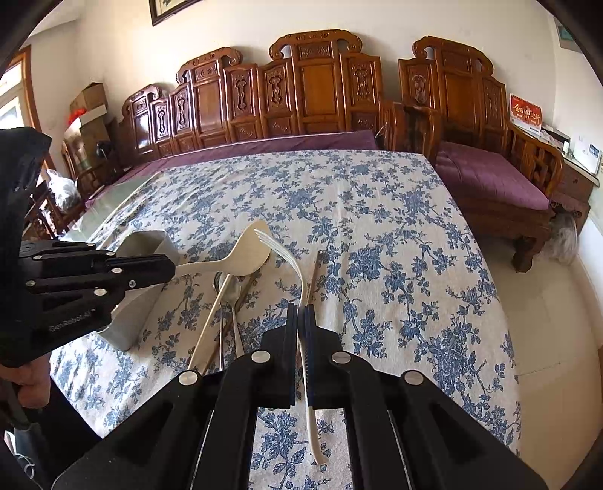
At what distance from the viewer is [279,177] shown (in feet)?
1.800

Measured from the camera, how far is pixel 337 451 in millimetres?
154

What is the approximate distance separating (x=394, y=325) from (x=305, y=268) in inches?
5.65

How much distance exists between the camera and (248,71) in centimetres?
105.0

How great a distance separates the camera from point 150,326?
27.7 centimetres

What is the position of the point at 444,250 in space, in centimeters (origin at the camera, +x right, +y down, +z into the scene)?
(22.4, -0.5, 31.1)

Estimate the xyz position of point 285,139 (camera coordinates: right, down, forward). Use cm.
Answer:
(-7.7, -61.9, 114.1)

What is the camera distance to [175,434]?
0.041 metres

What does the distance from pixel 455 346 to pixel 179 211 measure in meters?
0.590

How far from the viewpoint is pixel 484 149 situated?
92.4cm

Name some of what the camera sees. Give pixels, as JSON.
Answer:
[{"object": "white plastic fork", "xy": [286, 252]}]

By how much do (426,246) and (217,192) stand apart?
475 millimetres

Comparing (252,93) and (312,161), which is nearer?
(312,161)

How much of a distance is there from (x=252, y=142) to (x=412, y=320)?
125.5 cm

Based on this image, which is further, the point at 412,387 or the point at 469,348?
the point at 469,348

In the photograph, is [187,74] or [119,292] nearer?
[119,292]

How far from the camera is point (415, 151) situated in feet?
2.455

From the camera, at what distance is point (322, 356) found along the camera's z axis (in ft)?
0.269
